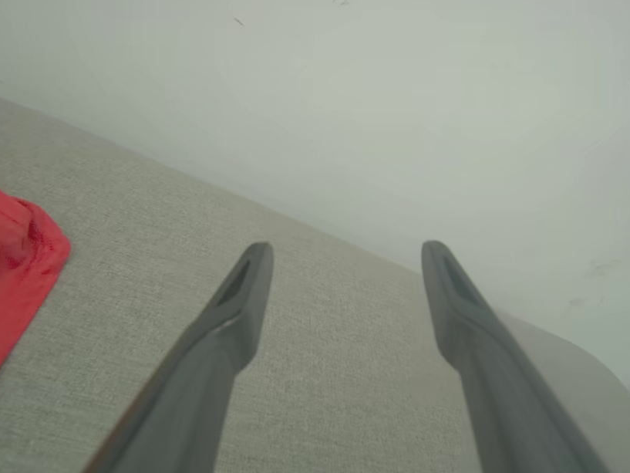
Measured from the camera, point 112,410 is 0.209 meters away.
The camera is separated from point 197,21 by 0.511 meters.
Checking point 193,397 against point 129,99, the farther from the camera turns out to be point 129,99.
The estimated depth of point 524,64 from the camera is 0.534 meters.
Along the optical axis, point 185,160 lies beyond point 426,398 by 0.290 meters.
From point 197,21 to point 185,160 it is 0.200 meters.
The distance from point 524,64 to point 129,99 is 0.586 meters.
